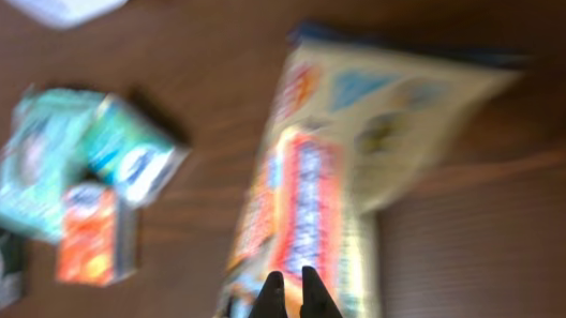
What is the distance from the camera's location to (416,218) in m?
0.225

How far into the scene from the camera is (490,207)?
21.3 cm

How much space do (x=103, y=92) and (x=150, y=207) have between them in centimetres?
11.0

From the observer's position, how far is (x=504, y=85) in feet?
0.711

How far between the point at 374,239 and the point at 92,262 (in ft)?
0.685

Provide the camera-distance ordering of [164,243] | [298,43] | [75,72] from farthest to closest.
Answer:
1. [75,72]
2. [164,243]
3. [298,43]

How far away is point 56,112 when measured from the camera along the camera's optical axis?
27.9cm

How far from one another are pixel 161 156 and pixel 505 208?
0.759 feet

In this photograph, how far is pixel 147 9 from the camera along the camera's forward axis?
11.62 inches

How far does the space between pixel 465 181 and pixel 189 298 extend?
216 millimetres

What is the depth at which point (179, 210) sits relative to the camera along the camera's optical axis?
0.897 feet

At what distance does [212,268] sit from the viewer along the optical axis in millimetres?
262

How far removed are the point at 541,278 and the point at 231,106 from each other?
0.763ft

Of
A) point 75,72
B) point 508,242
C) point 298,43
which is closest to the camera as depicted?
point 508,242

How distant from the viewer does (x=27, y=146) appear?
0.277 meters

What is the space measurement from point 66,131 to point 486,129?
30.3cm

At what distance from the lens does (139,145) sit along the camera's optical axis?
252 millimetres

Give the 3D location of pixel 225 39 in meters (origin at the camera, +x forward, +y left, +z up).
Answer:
(0.273, 0.045, 0.093)

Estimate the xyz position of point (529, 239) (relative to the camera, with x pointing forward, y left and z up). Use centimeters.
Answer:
(20.6, -14.8, -4.8)

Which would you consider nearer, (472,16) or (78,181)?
(472,16)

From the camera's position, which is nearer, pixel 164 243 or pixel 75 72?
pixel 164 243

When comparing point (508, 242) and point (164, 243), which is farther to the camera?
point (164, 243)

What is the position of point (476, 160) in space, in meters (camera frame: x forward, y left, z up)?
(0.218, -0.121, -0.001)
